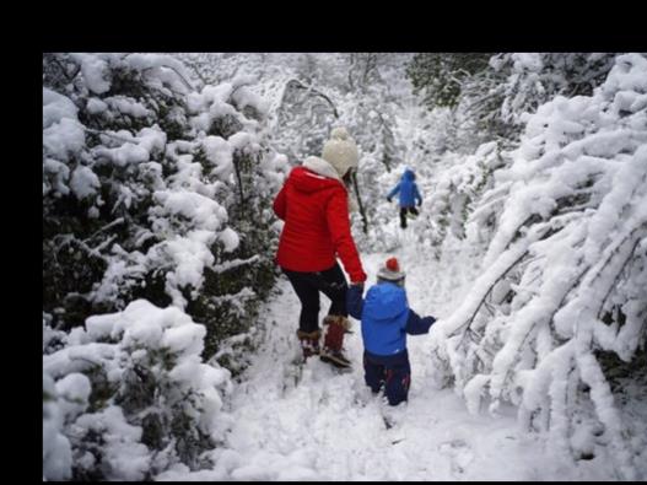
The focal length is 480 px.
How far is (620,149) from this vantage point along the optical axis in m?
2.27

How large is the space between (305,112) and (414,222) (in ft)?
9.91

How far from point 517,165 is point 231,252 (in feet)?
8.26

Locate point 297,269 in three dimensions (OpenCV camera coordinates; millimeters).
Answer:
(-197, 213, 3794)

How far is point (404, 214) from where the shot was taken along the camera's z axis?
8.25m

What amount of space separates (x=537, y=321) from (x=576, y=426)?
2.77 feet

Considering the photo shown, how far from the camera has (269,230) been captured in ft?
16.3

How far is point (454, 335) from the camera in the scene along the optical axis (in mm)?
3024

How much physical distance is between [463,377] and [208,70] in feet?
16.0

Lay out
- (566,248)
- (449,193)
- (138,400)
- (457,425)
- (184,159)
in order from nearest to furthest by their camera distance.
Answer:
1. (566,248)
2. (138,400)
3. (457,425)
4. (184,159)
5. (449,193)

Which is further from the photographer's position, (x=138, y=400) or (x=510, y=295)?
(x=510, y=295)

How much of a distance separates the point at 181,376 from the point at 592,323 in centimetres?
208

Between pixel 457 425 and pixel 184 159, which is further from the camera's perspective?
pixel 184 159

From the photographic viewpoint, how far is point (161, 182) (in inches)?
144

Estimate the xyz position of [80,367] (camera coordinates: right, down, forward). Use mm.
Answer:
(-1176, 613, 2453)

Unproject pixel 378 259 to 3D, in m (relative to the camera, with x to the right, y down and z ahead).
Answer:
(0.90, 0.28, 7.76)

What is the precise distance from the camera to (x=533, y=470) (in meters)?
2.63

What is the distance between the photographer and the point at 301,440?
3.13 metres

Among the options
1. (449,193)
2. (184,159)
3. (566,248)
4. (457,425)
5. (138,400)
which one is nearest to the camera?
(566,248)

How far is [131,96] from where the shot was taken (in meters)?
4.01

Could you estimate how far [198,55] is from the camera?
17.4 feet

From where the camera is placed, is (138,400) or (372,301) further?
(372,301)

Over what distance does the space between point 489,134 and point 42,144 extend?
5.20 m
